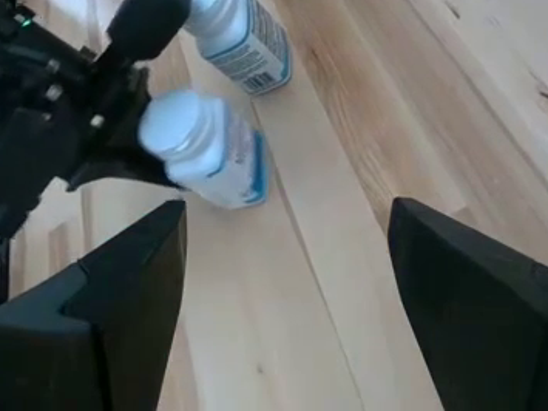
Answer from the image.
<question>How close are the fingertips to the tiny bottle at (195, 133), distance-wise in m? Tell me briefly.</question>
<answer>Something like 0.165 m.</answer>
<question>Does the small white-capped bottle at (243, 40) lie closer than 0.4 m to the tips of the claw? (Y/N)</question>
<answer>Y</answer>
